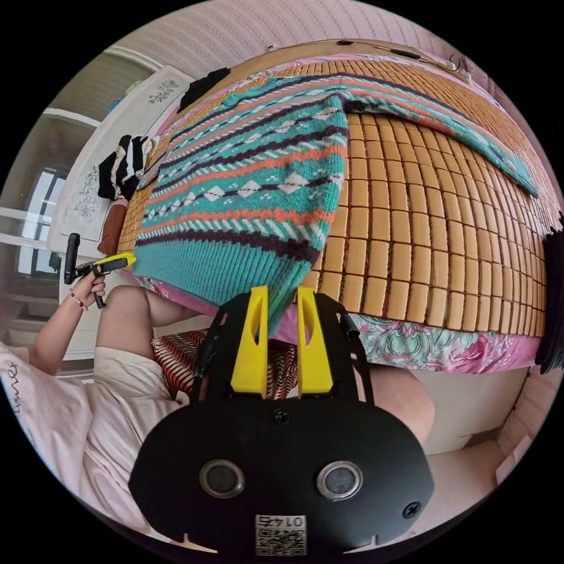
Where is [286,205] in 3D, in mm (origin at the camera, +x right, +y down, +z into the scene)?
(4, -118, 219)

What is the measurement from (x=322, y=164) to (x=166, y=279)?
402 millimetres

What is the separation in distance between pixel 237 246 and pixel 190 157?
43.3cm

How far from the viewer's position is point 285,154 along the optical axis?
22.8 cm

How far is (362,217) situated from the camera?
0.19 m

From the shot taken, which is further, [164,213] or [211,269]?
[164,213]

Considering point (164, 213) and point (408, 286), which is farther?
point (164, 213)

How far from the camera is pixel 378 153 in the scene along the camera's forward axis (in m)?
0.18

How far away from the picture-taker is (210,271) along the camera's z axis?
0.899 ft

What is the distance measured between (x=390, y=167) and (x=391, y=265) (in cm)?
14.9

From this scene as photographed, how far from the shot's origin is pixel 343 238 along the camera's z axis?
197mm

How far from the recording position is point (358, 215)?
0.19 metres

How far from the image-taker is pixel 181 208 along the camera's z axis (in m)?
0.34

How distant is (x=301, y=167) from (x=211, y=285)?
0.24 m

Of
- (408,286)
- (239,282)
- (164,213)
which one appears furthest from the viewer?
(164,213)

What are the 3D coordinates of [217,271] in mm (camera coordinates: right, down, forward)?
(-111, -30, 266)

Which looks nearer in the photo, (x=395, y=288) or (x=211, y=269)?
(x=395, y=288)

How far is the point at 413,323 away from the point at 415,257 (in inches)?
3.12

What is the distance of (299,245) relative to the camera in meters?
0.20

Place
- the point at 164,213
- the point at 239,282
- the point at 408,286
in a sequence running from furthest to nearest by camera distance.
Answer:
the point at 164,213 → the point at 239,282 → the point at 408,286

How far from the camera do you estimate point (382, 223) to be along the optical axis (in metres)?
0.18

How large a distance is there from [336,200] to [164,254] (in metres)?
0.42

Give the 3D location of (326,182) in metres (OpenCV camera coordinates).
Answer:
(0.056, -0.138, 0.184)
